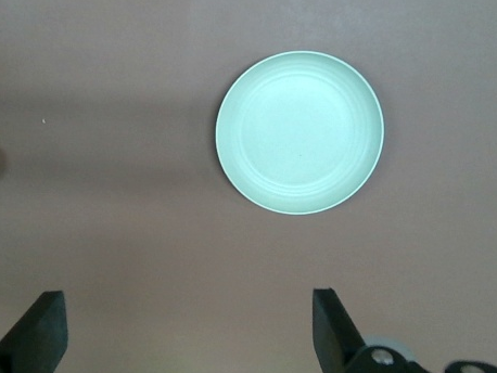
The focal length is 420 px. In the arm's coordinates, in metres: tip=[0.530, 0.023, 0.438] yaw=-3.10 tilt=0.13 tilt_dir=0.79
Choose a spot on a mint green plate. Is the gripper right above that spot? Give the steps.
Mint green plate: pixel (300, 120)
Going straight down, the gripper lands at: (234, 125)
Offset right in the picture ~ 0.090 m
Offset up in the picture ~ 0.005 m
Picture right, in the arm's axes = (cos(yaw), sin(yaw)) = (cos(-3.10), sin(-3.10)) = (-0.999, -0.042)
Picture up, in the arm's axes = (-sin(yaw), cos(yaw)) = (0.042, -0.999)
Move = offset right * picture right + offset up * picture up = 0.090 * (-0.999, -0.042) + 0.005 * (0.042, -0.999) = (-0.090, -0.009) m
New position = tip + move = (0.530, 0.023) + (-0.090, -0.009) = (0.440, 0.014) m
Length of the move = sqrt((-0.090)**2 + (-0.009)**2) = 0.090 m
Lined up (within 0.02 m)? 0.090 >= 0.02, so no
